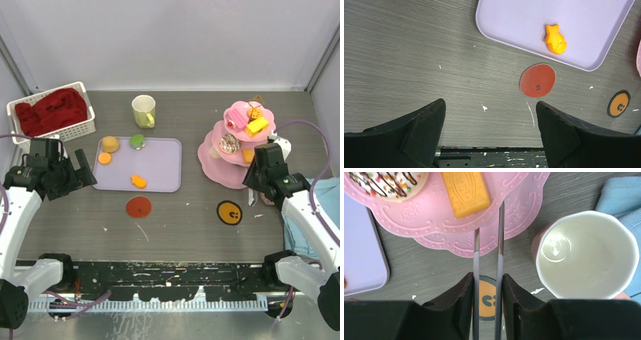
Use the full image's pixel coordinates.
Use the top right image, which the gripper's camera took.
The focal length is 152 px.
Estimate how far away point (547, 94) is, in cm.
35.1
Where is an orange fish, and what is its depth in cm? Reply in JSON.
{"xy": [555, 39], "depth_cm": 28.5}
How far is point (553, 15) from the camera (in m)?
0.283
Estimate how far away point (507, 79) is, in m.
0.306
